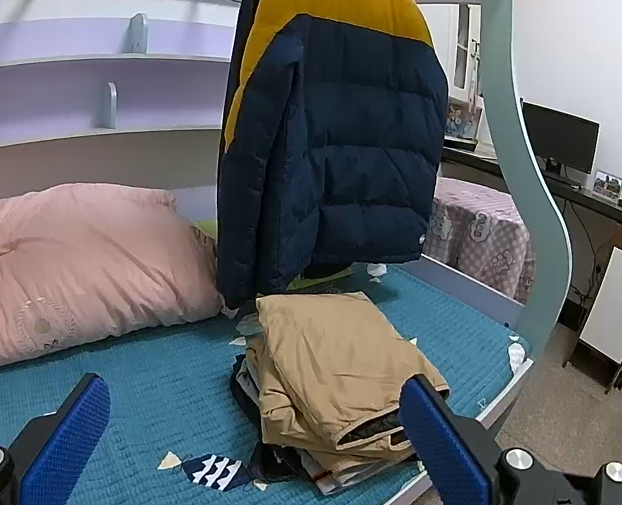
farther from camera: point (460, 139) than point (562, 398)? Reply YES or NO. YES
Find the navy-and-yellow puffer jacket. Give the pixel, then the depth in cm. (334, 144), 80.0 cm
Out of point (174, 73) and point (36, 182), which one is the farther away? point (174, 73)
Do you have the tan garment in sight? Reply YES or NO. YES
